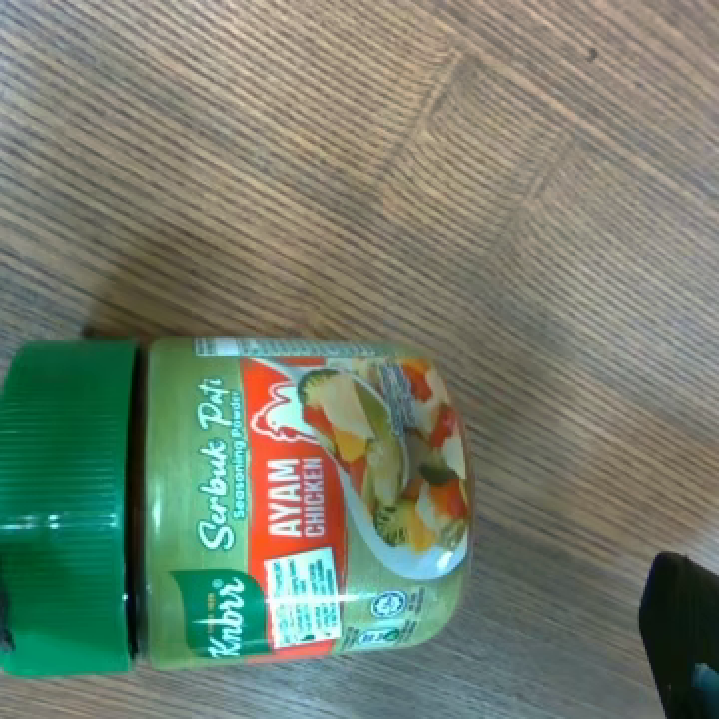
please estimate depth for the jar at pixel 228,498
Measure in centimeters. 11.3 centimeters
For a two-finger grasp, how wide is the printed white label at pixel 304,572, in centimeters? 1.3 centimeters
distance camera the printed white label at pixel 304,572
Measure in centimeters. 11.5 centimeters
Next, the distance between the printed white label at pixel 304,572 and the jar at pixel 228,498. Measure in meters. 0.019 meters
